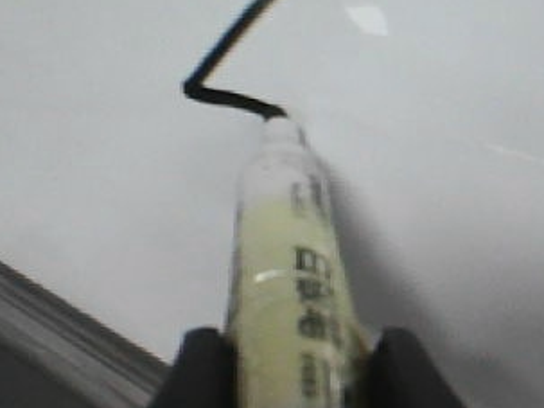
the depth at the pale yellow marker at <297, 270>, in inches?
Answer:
4.7 in
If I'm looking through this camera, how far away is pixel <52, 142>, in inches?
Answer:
8.3 in
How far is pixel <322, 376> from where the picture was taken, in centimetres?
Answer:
10.1 cm
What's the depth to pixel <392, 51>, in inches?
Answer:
6.0 in
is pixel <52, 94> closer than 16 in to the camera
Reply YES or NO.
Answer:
YES
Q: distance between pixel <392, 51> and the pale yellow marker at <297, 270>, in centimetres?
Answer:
5.1 cm
